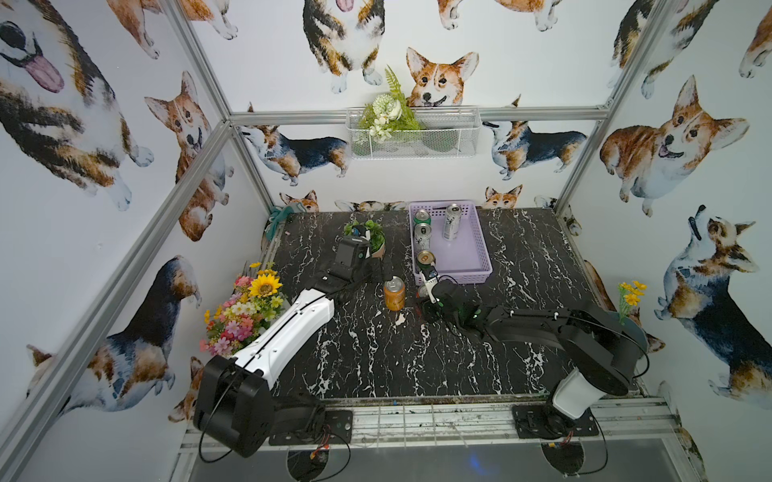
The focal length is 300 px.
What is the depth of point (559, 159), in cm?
111.1
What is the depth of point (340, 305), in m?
0.593
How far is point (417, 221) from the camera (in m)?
1.072
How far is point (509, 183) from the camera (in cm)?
118.4
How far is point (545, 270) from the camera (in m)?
1.057
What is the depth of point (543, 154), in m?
1.095
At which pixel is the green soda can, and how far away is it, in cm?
(421, 215), 107.4 cm
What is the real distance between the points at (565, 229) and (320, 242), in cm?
99.4
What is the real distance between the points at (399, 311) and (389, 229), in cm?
35.5
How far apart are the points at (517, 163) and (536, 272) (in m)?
0.407
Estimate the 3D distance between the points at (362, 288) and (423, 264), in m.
0.231
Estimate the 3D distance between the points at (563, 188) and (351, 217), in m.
0.863
